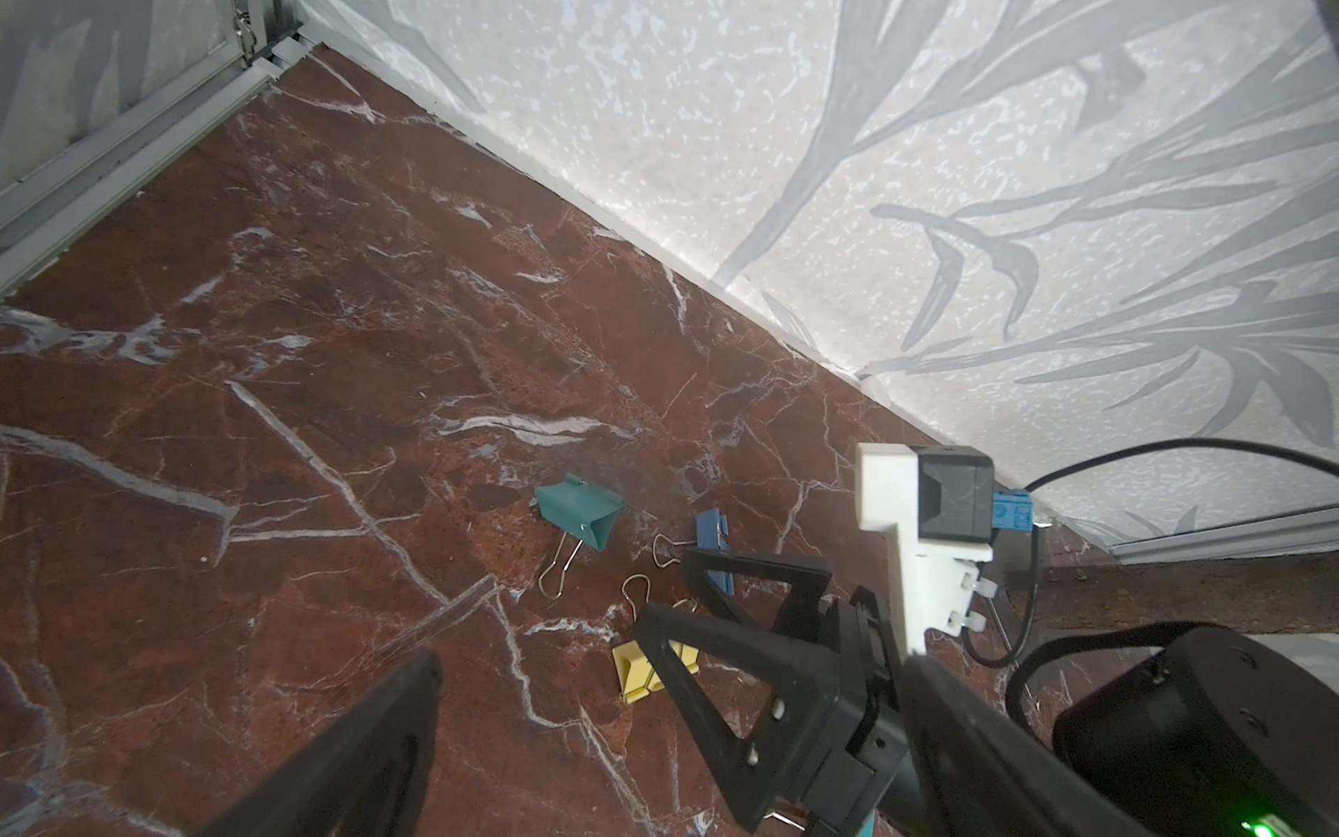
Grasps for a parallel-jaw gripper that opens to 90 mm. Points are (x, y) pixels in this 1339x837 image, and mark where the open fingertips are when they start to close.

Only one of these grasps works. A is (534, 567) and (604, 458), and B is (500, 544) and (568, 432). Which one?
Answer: A

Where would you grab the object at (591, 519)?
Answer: [[518, 536], [624, 490]]

